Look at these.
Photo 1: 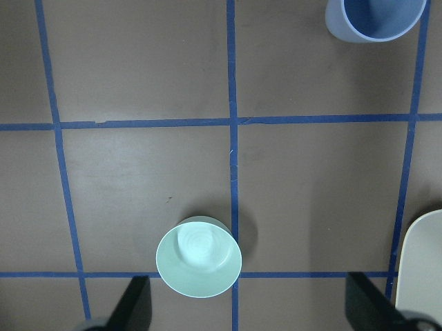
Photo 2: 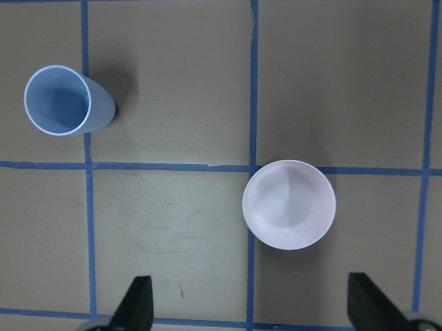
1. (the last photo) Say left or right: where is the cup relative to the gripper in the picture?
Left.
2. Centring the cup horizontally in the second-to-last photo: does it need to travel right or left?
Left.
